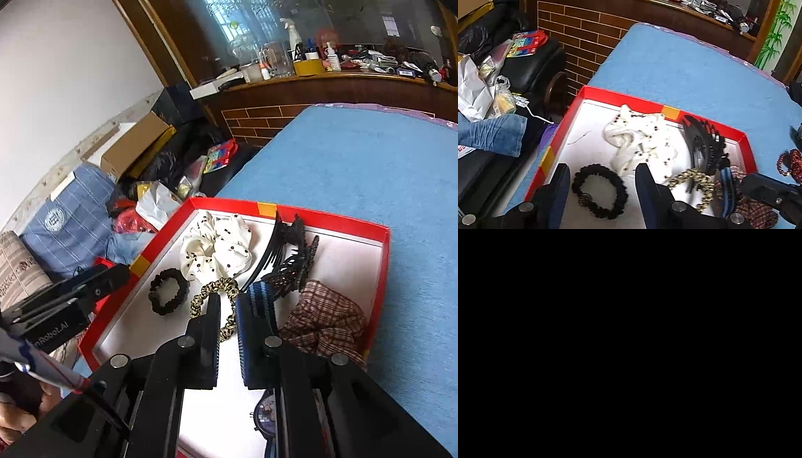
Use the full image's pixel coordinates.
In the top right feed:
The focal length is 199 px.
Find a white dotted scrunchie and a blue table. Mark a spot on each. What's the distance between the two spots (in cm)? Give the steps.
White dotted scrunchie: at (639, 142), depth ≈ 20.6 cm
Blue table: at (686, 70), depth ≈ 42.8 cm
Offset in the image plane ≈ 20.9 cm
Depth offset = 42.8 − 20.6 = 22.2 cm
Distance = √(offset in the image plane² + depth offset²) = √(20.9² + 22.2²) = 30.5 cm
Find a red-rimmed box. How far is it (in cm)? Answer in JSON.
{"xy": [705, 119], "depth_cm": 26.0}
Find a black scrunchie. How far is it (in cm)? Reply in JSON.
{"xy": [600, 194], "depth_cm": 18.7}
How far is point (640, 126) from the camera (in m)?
0.220
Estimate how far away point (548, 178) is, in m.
0.189
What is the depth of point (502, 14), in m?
0.772
